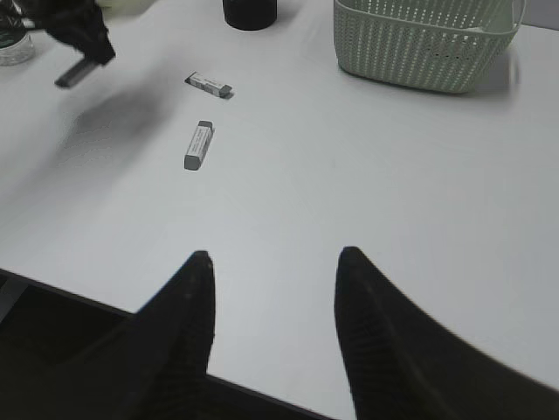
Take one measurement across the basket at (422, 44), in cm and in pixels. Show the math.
Real size ≈ 18.5 cm
Edges: (334, 46), (507, 46)
Apparent size = 507 − 334 = 173 px
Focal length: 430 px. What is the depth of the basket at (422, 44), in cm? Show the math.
Distance = focal length × real size ÷ apparent size = 430 × 18.5 ÷ 173 = 46.0 cm
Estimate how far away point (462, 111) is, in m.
0.492
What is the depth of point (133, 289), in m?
0.357
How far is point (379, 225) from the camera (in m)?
0.394
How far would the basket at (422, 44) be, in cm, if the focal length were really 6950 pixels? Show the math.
Distance = focal length × real size ÷ apparent size = 6950 × 18.5 ÷ 173 = 743.2 cm
